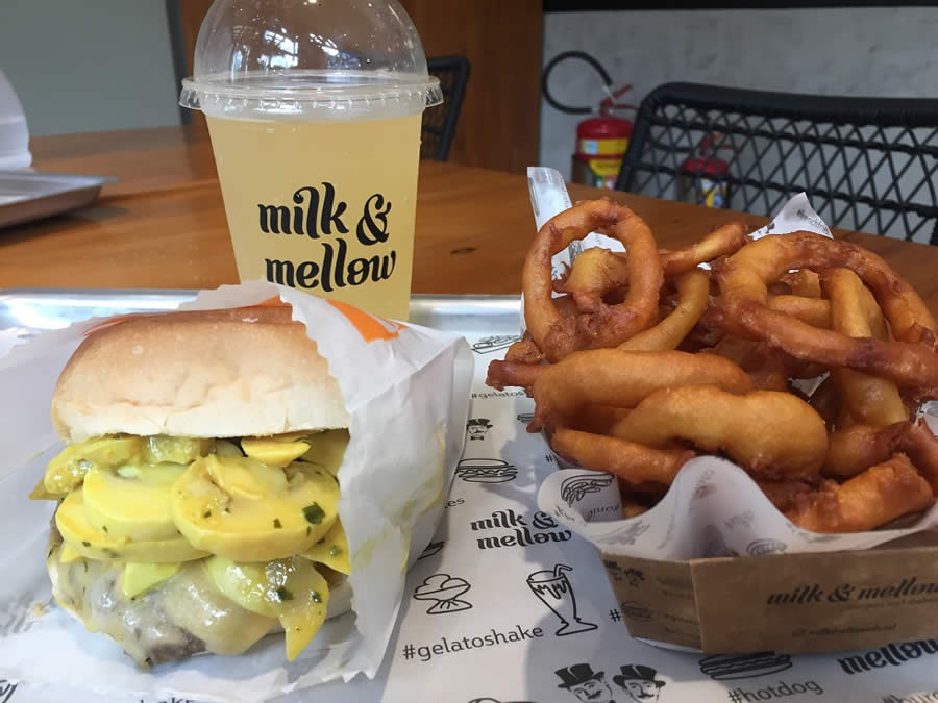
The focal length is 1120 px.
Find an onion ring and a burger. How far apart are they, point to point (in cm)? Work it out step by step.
Onion ring: at (623, 380), depth ≈ 34.3 cm
Burger: at (197, 483), depth ≈ 35.8 cm
Difference in the image plane ≈ 13.9 cm
Depth difference = 35.8 - 34.3 = 1.5 cm
Distance = √(difference in the image plane² + depth difference²) = √(13.9² + 1.5²) = 14.0 cm
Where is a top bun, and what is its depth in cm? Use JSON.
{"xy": [198, 378], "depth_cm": 37.2}
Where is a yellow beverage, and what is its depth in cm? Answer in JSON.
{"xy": [323, 205], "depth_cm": 47.6}
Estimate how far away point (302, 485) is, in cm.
36.7
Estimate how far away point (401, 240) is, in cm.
50.7
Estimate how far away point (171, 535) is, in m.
0.356
